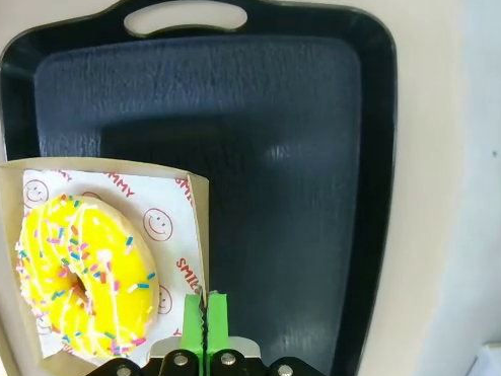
[request] With respect to the yellow donut, does the cardboard box at column 66, row 366 appear down or up in the frame?
[A] up
[B] down
[reply] B
[request] Is the yellow donut narrower than a width of 10cm?
[A] No
[B] Yes
[reply] B
[request] Across the image, toward the black tray at column 275, row 107, which way does the cardboard box at column 66, row 366 need to go? Left or right?
[A] right
[B] left
[reply] A
[request] Which is true of the black tray at column 275, row 107 compared with the yellow donut: it is farther from the camera, or it is closer to the camera?
[A] closer
[B] farther
[reply] B
[request] With the black tray at column 275, row 107 as the goal, is the required motion of the yellow donut to the left or to the right in the image?
[A] left
[B] right
[reply] B
[request] in the picture, is the yellow donut down or up relative to the black tray at column 275, row 107?
[A] down
[B] up
[reply] A
